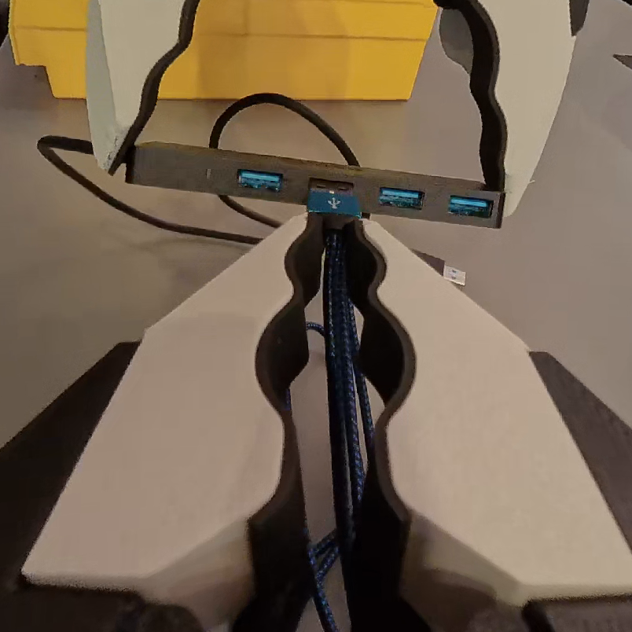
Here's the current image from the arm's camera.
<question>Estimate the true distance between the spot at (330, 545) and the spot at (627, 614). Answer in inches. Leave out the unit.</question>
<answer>6.4</answer>
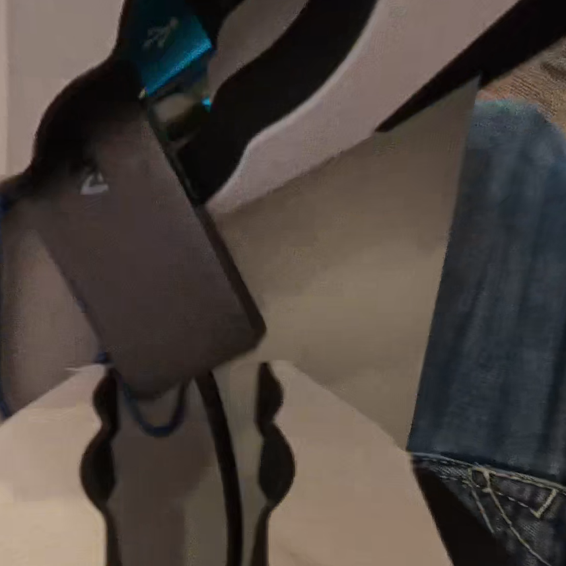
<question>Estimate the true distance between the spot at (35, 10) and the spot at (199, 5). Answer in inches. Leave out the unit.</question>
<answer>2.4</answer>
